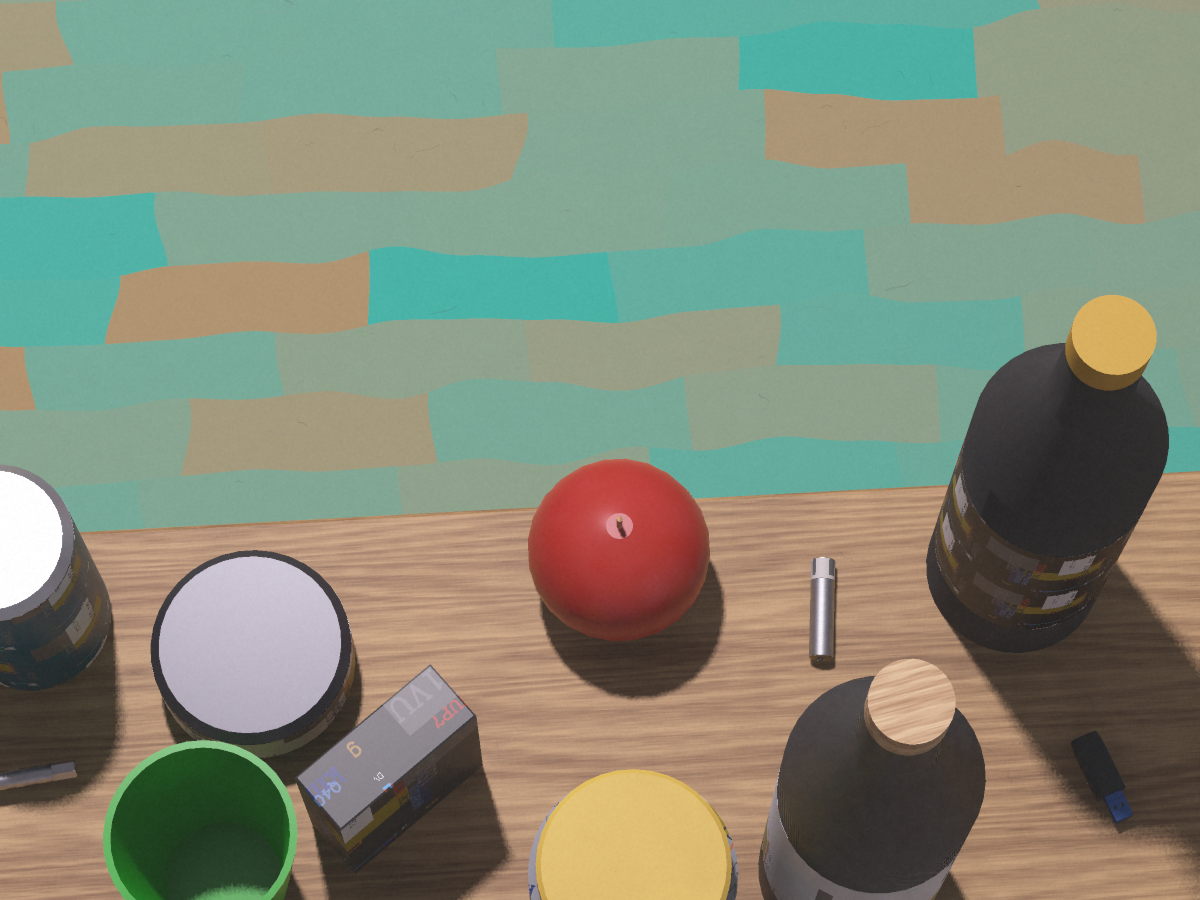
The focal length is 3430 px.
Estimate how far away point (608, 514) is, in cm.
142.8
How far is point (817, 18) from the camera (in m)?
2.349
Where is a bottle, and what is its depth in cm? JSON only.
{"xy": [873, 791], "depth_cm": 122.9}
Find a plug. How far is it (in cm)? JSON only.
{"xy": [1102, 775], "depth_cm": 145.8}
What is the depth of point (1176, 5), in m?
2.353
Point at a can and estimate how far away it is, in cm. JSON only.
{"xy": [253, 652], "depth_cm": 144.7}
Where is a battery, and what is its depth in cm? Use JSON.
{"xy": [822, 609], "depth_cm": 147.9}
